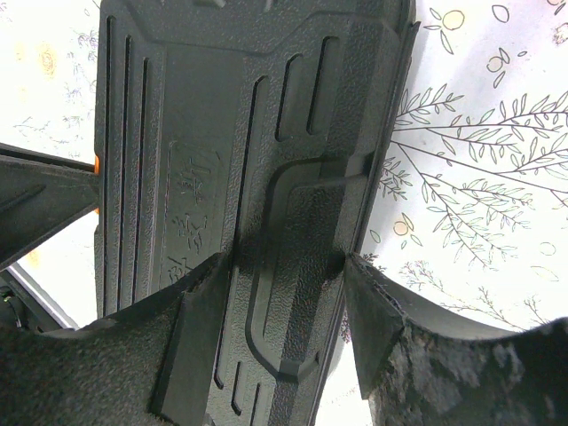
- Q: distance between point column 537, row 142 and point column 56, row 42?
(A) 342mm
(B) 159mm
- (A)
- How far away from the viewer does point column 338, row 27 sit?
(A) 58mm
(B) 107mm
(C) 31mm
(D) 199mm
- (B)
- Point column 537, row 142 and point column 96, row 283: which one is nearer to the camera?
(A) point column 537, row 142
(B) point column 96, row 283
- (A)
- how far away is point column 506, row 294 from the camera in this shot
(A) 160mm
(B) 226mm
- (A)
